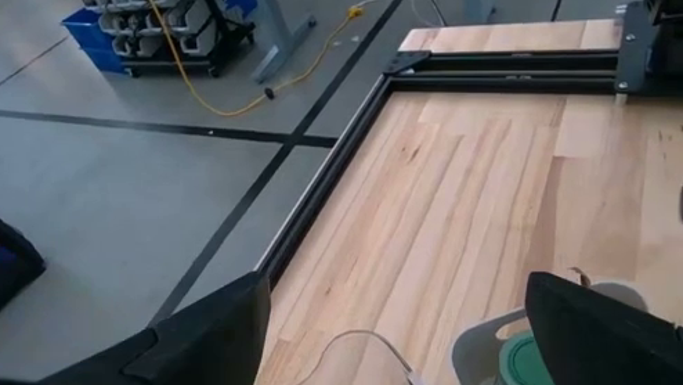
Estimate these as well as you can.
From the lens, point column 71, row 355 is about 1.7 meters away.
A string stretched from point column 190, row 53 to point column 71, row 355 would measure 1.9 meters.
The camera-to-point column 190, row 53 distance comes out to 2.9 meters.
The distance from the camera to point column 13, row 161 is 3.0 meters.
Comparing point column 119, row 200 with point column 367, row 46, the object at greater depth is point column 367, row 46.
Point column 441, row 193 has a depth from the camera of 0.5 meters.
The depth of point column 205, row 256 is 1.8 meters.
